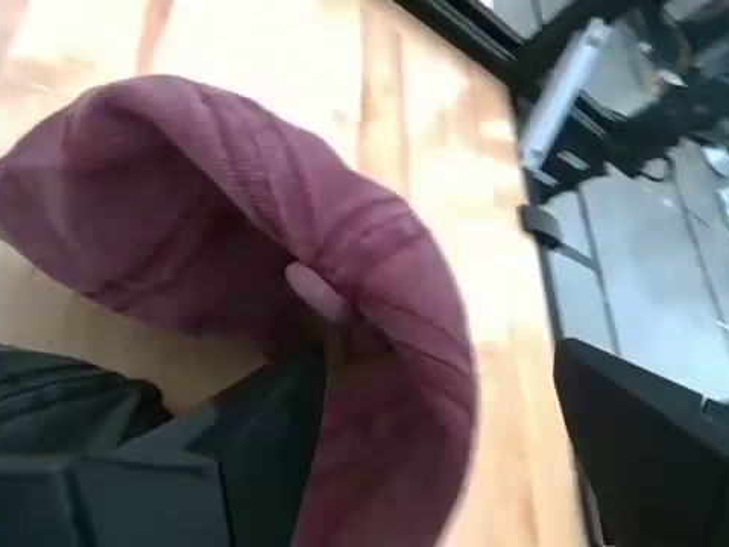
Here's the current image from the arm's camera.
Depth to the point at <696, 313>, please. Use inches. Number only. 122.0
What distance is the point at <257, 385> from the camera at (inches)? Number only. 3.2
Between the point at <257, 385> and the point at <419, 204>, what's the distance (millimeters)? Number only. 291
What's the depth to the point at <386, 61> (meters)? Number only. 0.402
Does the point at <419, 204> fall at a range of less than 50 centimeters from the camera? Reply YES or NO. YES
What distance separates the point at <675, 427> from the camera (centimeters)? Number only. 6.4
